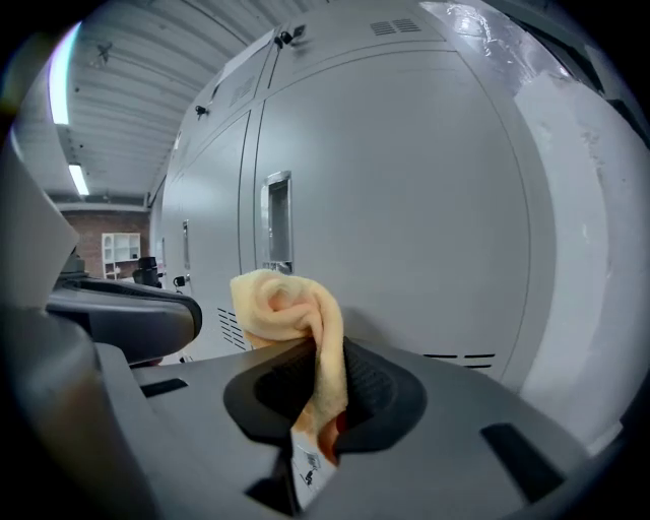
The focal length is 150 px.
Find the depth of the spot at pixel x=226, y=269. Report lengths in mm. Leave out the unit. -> 200
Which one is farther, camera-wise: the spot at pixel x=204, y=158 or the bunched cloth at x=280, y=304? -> spot at pixel x=204, y=158
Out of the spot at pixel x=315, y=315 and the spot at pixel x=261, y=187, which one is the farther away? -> spot at pixel x=261, y=187
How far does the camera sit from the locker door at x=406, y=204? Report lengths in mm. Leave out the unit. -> 102
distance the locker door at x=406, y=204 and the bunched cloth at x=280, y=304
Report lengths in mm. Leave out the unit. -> 111
